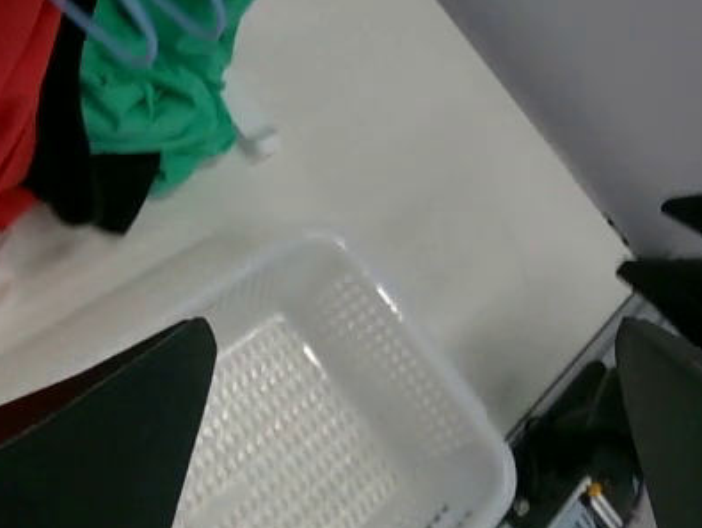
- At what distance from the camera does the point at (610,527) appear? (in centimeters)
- 64.9 centimeters
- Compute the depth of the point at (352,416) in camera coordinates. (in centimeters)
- 59.7 centimeters
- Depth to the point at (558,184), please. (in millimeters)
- 791 millimeters
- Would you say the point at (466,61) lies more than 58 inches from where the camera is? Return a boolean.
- false
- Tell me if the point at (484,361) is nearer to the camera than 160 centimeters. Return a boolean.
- true
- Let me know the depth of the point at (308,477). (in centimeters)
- 56.8 centimeters
